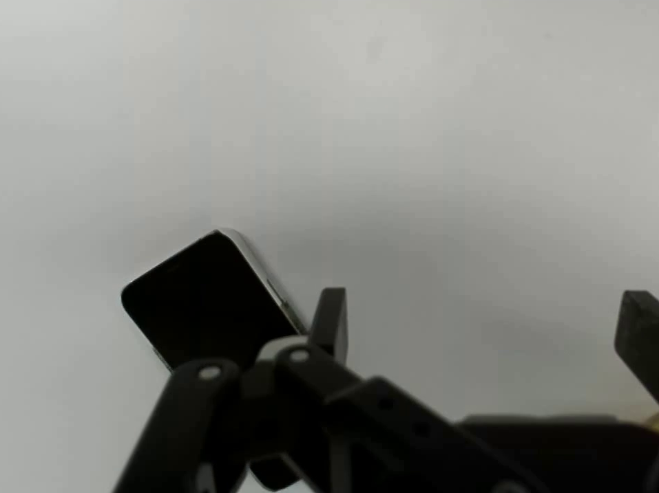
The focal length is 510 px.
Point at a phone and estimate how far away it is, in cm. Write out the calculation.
Pixel: (205, 304)
Edges: (153, 347), (267, 276)
Size in pixels = √((267 - 153)² + (347 - 276)²) = 134 px
Actual size ≈ 7.6 cm
Distance from the camera = focal length × actual size / size in pixels = 510 × 7.6 / 134 = 28.9 cm
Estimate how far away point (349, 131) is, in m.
0.264
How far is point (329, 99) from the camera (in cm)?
26.0
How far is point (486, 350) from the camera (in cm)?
29.4
